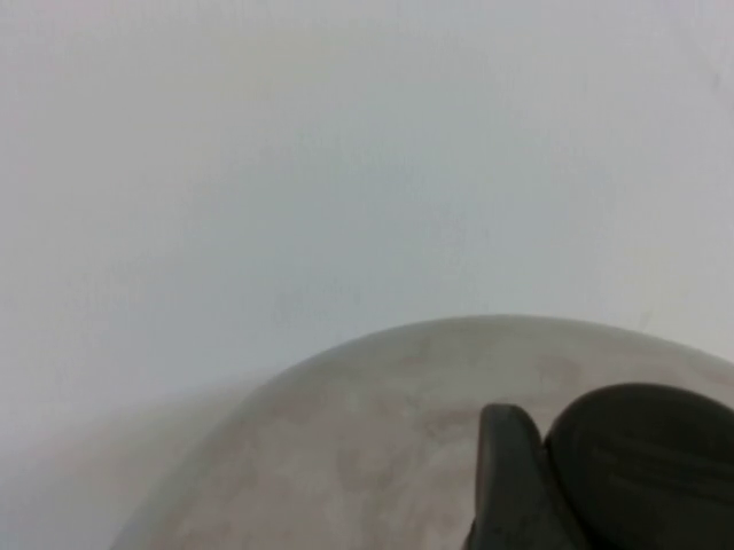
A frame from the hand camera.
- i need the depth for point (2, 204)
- around 9.4 inches
